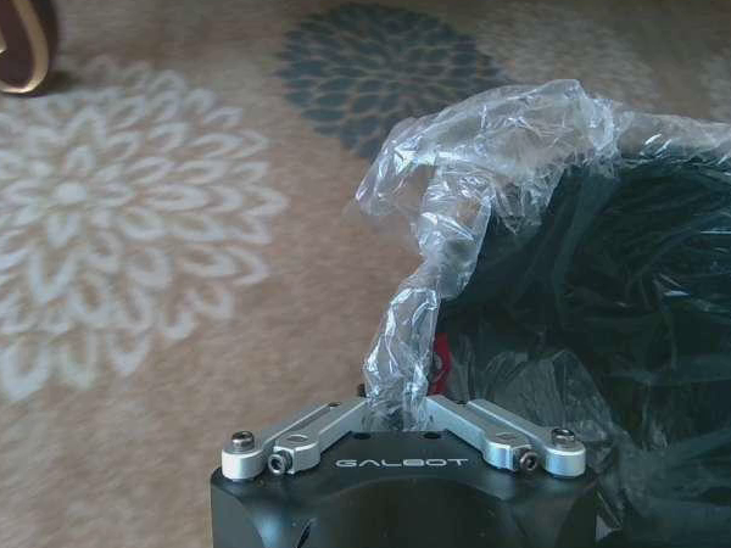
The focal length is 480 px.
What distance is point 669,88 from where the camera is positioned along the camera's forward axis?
0.864m

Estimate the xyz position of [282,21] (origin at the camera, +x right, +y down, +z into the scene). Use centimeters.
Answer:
(-12.6, -38.3, 72.8)

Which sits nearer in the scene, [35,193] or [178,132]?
[35,193]

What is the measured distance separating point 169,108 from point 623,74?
0.763 metres

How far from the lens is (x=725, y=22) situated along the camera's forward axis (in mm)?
1044

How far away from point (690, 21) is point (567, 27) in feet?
1.098

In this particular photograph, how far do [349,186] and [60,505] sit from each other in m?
0.427

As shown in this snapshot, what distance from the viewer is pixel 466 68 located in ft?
2.513

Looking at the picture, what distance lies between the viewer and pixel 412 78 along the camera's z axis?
2.374 ft

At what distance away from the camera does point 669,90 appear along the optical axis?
2.820ft

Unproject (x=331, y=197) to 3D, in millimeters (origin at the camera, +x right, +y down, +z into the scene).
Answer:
(-40, -92, 579)

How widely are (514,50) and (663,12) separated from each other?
17.47 inches

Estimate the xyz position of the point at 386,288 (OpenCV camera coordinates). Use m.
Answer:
(0.024, 0.016, 0.534)

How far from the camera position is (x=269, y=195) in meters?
0.561

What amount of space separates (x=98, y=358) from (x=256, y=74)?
1.401 ft

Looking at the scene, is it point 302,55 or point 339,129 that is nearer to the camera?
point 339,129

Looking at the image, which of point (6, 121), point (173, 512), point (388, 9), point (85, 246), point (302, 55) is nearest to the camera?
point (173, 512)

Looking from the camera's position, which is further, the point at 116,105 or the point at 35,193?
the point at 116,105

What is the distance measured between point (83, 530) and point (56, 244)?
27.0 centimetres

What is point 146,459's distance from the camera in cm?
39.8

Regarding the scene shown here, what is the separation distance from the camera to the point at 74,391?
0.412 metres

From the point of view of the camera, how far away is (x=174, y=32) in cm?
66.5

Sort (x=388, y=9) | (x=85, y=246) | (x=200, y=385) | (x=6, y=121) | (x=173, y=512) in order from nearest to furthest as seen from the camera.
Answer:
(x=173, y=512)
(x=200, y=385)
(x=85, y=246)
(x=6, y=121)
(x=388, y=9)
